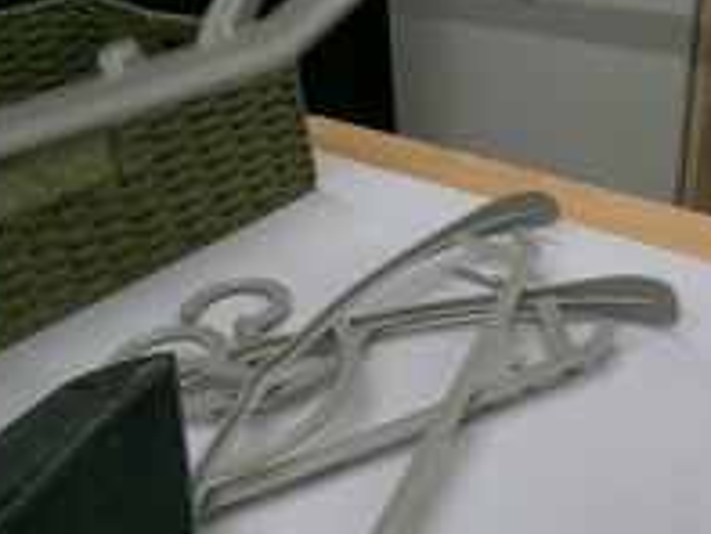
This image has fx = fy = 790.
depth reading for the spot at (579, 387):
372 mm
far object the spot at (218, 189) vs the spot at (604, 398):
The spot at (218, 189)
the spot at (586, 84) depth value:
1580 mm
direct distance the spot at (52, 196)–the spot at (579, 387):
312 mm
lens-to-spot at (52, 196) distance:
478 mm
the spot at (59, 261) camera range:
488 mm
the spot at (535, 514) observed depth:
309 mm
